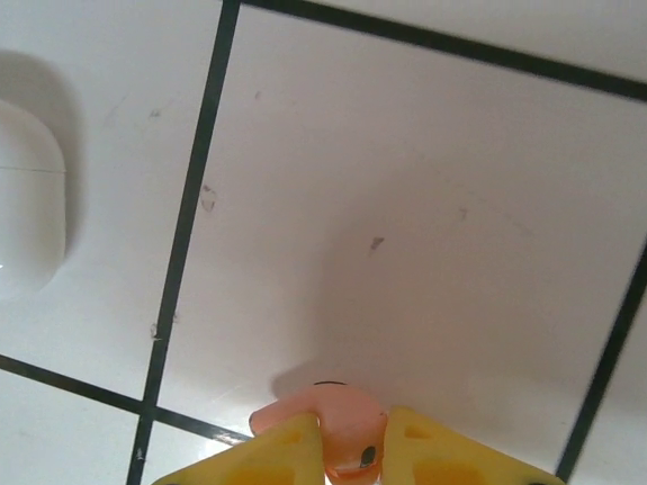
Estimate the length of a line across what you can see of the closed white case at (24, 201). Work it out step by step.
Actual size ≈ 4.1 cm
Opposite edges: (24, 110), (24, 294)
Size in the image = 294 − 110 = 184 px
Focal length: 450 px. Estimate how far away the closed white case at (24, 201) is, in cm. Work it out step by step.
Distance = focal length × actual size ÷ size in the image = 450 × 4.1 ÷ 184 = 10.0 cm
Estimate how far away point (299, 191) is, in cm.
9.9
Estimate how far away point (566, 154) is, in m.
0.091
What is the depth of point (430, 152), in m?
0.094
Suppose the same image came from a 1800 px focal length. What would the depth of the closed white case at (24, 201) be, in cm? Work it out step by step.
Distance = focal length × actual size ÷ size in the image = 1800 × 4.1 ÷ 184 = 40.1 cm
